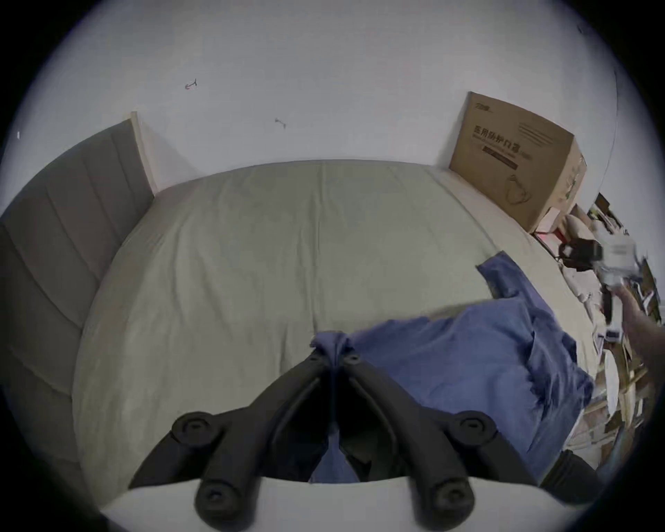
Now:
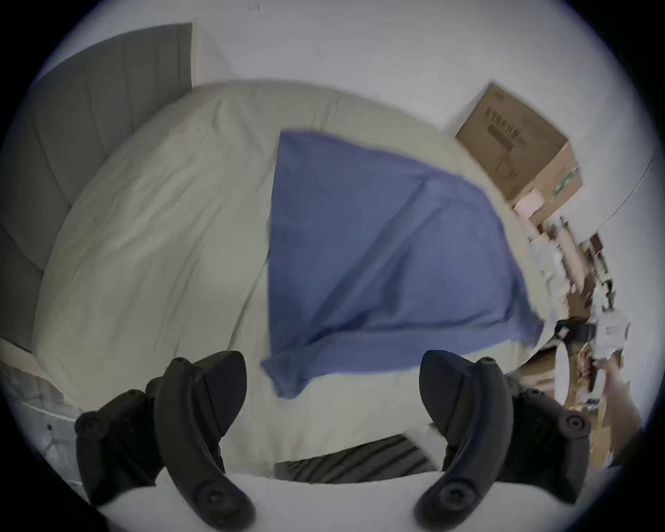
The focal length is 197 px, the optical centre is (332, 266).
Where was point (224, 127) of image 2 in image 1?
[187, 300]
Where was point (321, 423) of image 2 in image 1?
out of view
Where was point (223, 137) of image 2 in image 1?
[190, 327]
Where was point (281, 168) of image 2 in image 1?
hidden
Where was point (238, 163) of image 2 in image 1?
[225, 392]
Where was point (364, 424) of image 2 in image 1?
out of view
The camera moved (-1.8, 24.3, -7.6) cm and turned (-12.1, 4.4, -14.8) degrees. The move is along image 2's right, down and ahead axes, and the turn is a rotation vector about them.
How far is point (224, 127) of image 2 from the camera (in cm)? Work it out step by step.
Match in image 1: (187, 300)
Lens distortion: too large to triangulate
Estimated depth ≈ 31.8 cm
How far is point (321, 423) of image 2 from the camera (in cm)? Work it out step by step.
Match in image 1: out of view, so can't triangulate
Estimated depth ≈ 15.4 cm
